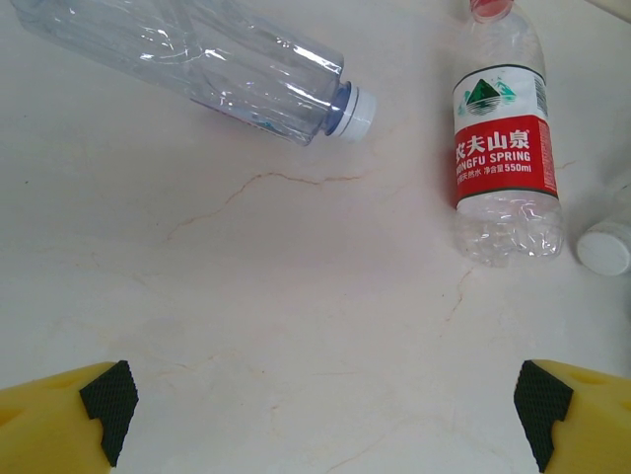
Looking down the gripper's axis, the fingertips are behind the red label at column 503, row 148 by 176 mm.
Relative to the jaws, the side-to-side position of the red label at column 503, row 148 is 116 mm to the right.
